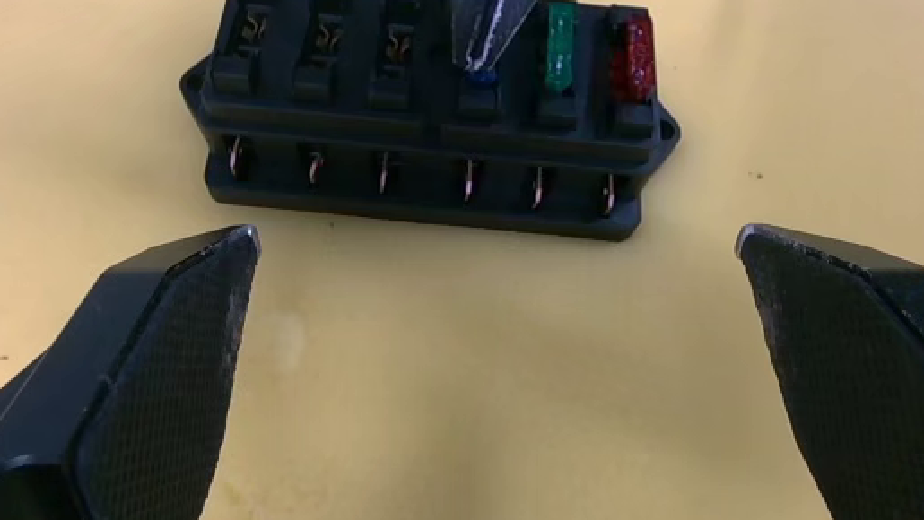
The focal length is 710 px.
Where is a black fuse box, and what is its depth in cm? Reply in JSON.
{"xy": [329, 97], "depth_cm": 13.0}
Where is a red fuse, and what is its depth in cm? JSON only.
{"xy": [636, 65], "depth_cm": 13.1}
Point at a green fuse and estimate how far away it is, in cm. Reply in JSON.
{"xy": [560, 47], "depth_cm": 13.0}
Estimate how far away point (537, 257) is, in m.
0.146
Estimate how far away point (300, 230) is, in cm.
14.8
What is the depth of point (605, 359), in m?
0.135
